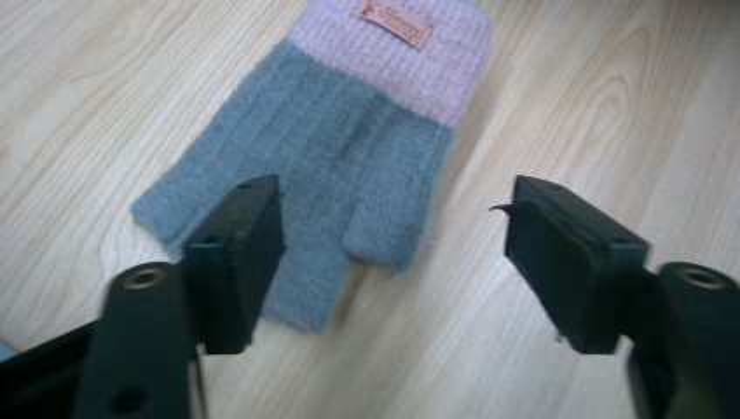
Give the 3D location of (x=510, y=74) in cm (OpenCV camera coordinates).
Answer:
(7.3, -7.0, 19.6)

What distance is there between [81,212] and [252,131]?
3.50 inches

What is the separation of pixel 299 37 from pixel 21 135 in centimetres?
14.4

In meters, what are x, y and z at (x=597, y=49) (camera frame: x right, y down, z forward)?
(0.121, -0.085, 0.200)

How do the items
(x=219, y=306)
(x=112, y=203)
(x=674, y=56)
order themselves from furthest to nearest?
(x=674, y=56) → (x=112, y=203) → (x=219, y=306)

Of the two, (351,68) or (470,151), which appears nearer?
(351,68)

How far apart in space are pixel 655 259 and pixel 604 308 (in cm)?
12.8

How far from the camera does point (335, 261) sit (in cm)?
15.0

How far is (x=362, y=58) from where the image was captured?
15.3 cm

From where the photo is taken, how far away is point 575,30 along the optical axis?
20.5 cm

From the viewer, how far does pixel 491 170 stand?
0.18 metres

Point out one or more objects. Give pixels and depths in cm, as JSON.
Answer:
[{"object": "glove", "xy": [349, 149], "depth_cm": 15.5}]

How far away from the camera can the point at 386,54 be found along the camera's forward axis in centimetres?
15.4

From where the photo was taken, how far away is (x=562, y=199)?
0.09m

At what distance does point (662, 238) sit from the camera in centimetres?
17.2

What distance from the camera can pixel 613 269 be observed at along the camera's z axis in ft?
0.23

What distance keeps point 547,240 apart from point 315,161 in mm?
94

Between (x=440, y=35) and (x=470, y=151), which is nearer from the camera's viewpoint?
(x=440, y=35)
